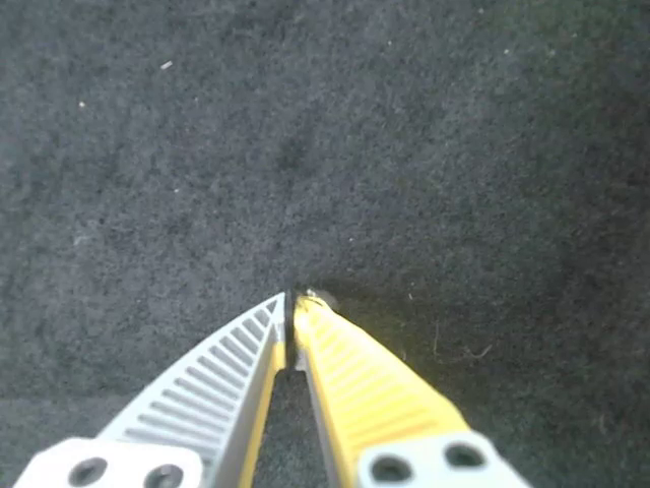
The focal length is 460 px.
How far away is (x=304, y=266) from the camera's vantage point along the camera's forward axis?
0.404ft

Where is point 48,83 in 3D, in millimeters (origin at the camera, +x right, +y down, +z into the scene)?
(-69, -40, 121)

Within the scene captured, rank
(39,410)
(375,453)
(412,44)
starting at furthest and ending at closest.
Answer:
(39,410), (412,44), (375,453)

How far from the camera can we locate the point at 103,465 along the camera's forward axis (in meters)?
0.069

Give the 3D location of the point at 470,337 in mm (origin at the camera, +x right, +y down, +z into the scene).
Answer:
(42, 26, 124)

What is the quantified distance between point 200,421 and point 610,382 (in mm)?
108

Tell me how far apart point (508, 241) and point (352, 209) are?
41 mm

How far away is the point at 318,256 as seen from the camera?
0.402 feet

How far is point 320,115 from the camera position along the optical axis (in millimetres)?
117

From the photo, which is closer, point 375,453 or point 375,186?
point 375,453

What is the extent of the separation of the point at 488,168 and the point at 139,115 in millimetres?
90

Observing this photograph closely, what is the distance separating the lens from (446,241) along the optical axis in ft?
0.396

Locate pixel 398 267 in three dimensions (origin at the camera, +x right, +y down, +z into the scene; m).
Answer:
(0.022, 0.008, 0.122)

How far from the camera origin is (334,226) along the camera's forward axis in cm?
12.1

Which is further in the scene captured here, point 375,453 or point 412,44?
point 412,44

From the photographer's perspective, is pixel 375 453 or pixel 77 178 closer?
pixel 375 453

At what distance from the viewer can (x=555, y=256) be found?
120 millimetres

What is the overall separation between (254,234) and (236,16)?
2.15 inches

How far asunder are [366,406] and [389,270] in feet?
0.148

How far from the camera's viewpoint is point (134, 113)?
120mm

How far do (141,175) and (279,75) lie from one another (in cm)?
4.5

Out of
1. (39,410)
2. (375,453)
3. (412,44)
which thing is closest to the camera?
(375,453)

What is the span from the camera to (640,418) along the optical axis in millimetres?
124
